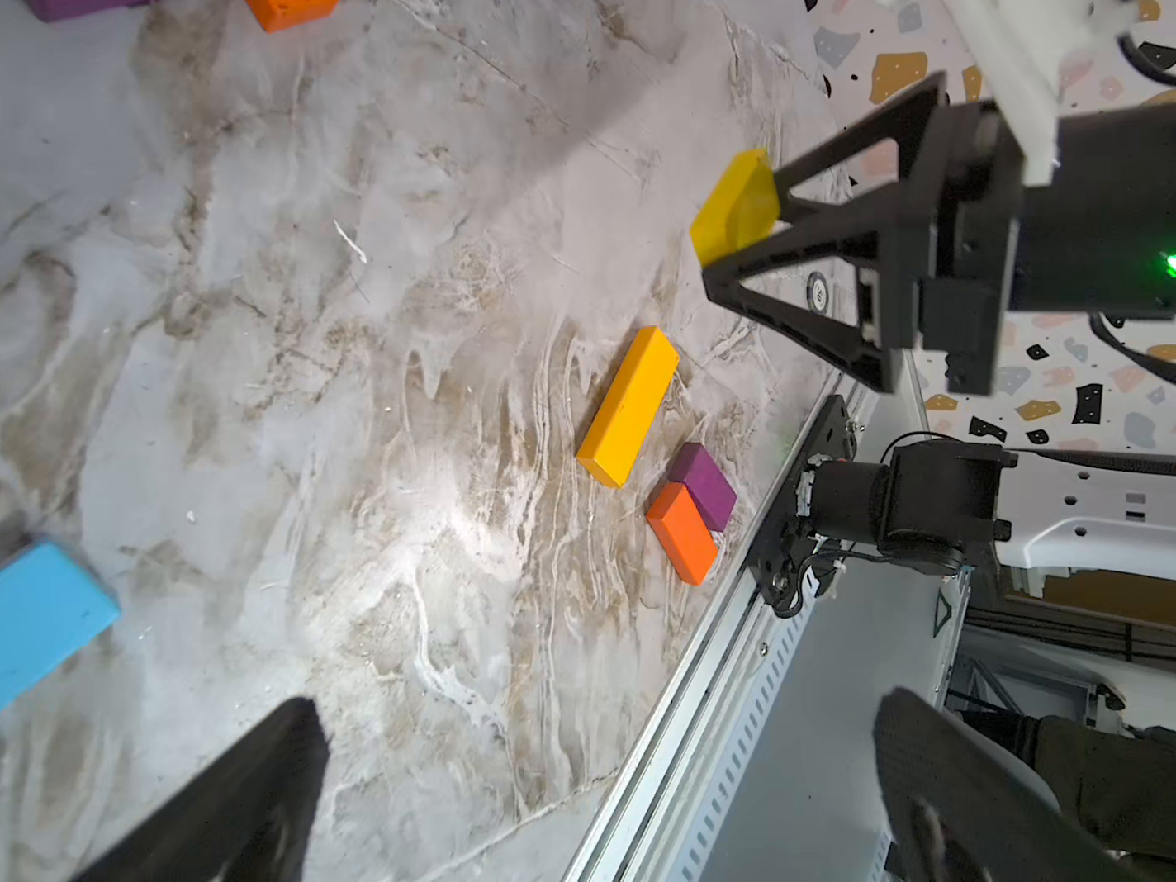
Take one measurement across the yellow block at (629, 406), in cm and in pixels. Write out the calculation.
Physical size ≈ 9.2 cm
Opposite edges: (596, 479), (663, 335)
Size in pixels = √((663 − 596)² + (479 − 335)²) = 159 px
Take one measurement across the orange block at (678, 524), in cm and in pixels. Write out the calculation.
Physical size ≈ 6.6 cm
Opposite edges: (661, 491), (706, 577)
Size in pixels = √((706 − 661)² + (577 − 491)²) = 97 px
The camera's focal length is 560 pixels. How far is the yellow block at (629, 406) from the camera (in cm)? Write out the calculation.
Distance from the camera = focal length × physical size / size in pixels = 560 × 9.2 / 159 = 32.4 cm
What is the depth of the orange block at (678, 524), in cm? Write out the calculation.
Distance from the camera = focal length × physical size / size in pixels = 560 × 6.6 / 97 = 38.1 cm
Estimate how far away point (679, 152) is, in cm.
37.4
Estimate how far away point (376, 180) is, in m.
0.23
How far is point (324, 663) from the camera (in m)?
0.22
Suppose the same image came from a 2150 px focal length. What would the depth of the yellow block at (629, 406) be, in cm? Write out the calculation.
Distance from the camera = focal length × physical size / size in pixels = 2150 × 9.2 / 159 = 124.4 cm
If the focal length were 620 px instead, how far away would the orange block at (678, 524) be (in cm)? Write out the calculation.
Distance from the camera = focal length × physical size / size in pixels = 620 × 6.6 / 97 = 42.2 cm
